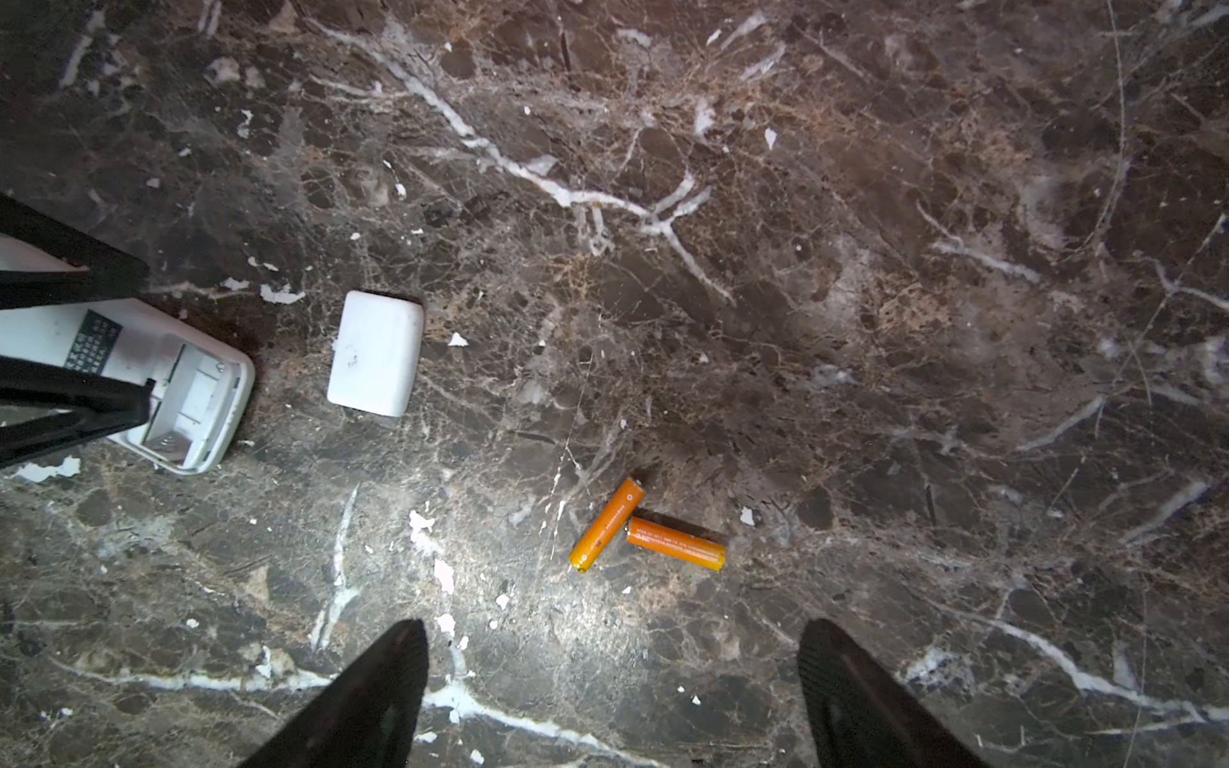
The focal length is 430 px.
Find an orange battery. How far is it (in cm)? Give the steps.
Position in the image: (655, 537)
Edge pixels: (628, 528), (725, 560)
Size in pixels = sqrt((725 - 628)**2 + (560 - 528)**2) = 102 px
True size ~ 4.2 cm
Distance from the camera = focal length * true size / size in pixels = 430 * 4.2 / 102 = 17.7 cm
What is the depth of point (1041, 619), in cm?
18.5
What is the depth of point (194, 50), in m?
0.201
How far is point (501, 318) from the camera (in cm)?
19.6
